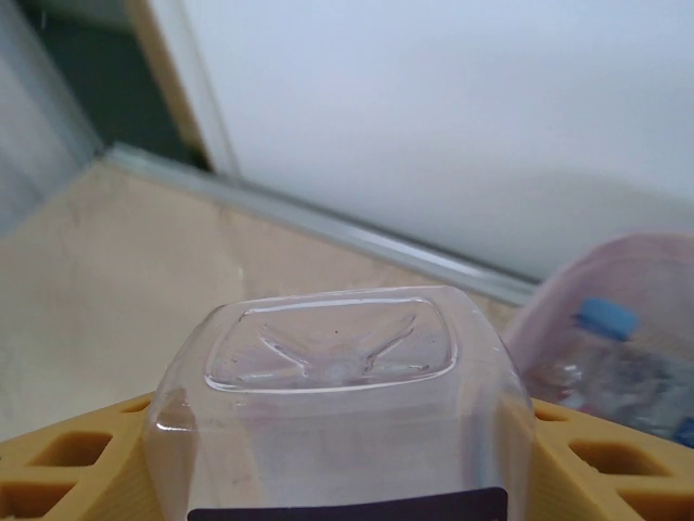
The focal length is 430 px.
**Let me know whether the surface at (666, 315) is farther from the camera than 19 inches.
a: No b: Yes**
a: No

**From the camera, how far is the surface at (392, 484)?
a: 2 inches b: 3 inches c: 8 inches d: 5 inches**
b: 3 inches

**What is the distance between the camera and the surface at (42, 162)?
a: 16 inches b: 60 inches c: 31 inches d: 115 inches**
c: 31 inches

**Camera distance of the surface at (590, 113)?
a: 17 inches b: 176 inches c: 37 inches d: 81 inches**
a: 17 inches

**Judging from the image, how far is the surface at (590, 113) from the surface at (293, 494)?
a: 41 inches b: 19 inches c: 9 inches d: 4 inches**
b: 19 inches

